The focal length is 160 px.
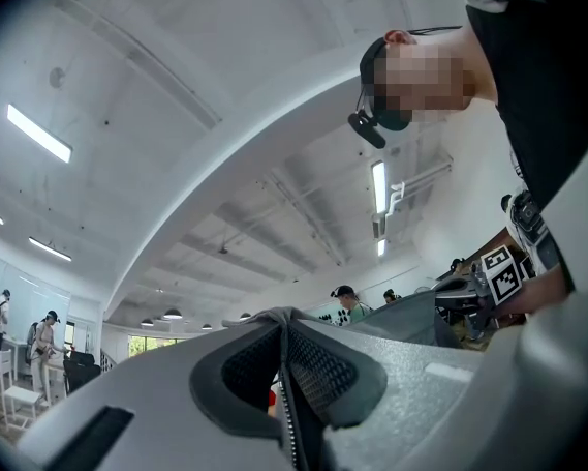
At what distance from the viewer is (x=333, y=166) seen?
2528 millimetres

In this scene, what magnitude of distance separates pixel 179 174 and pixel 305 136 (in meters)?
2.16

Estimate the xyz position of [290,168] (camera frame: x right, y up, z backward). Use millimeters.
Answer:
(-43, 1094, -2430)

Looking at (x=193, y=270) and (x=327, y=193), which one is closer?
(x=327, y=193)

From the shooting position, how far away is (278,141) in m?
0.77

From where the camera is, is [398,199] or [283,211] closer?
[398,199]

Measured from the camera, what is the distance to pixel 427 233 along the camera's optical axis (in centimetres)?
399.3

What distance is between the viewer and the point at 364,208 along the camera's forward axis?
3.64 metres

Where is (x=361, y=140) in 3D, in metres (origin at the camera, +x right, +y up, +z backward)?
(1.066, 1.496, -2.166)

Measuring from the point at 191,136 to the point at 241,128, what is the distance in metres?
0.65

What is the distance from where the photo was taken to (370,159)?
2.45 m

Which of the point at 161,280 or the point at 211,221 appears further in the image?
the point at 161,280

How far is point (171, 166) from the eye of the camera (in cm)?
178.7

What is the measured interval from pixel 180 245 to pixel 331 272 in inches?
208.92

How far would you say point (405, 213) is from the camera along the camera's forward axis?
3.79 meters

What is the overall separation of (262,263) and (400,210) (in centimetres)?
432.1

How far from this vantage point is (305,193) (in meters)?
2.85
